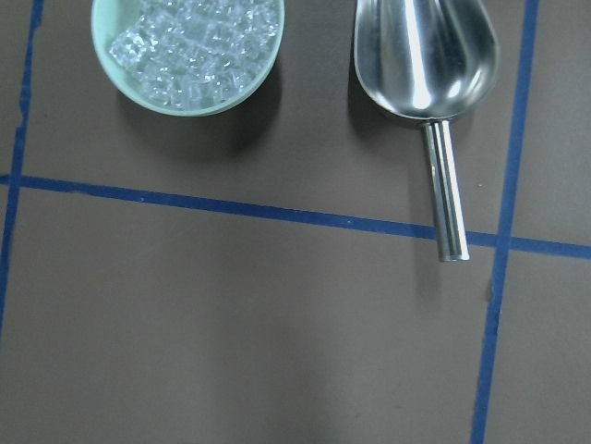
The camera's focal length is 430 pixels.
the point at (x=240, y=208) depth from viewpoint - 345 mm.
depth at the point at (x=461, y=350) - 330 mm.
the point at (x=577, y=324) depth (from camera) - 323 mm.
